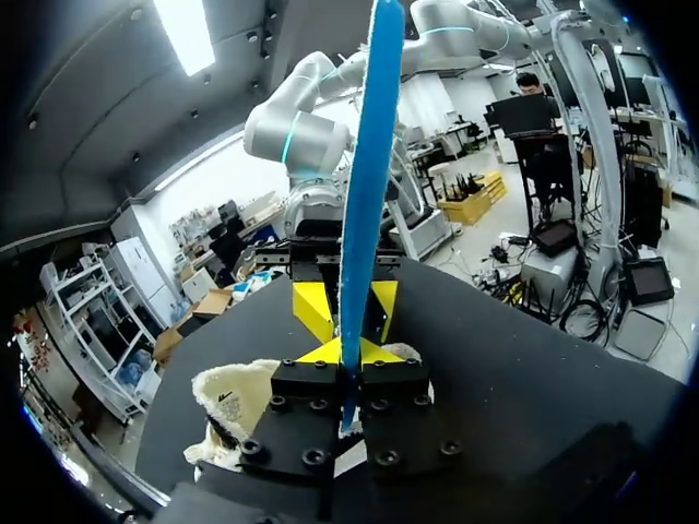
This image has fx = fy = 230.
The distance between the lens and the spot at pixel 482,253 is 1.5 m.
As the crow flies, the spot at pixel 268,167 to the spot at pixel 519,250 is 4.5 m.
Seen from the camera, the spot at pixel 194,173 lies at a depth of 3.7 m.
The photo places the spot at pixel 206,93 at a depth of 2.6 m.
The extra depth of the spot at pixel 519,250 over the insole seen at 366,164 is 1.3 m.
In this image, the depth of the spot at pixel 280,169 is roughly 4.3 m.
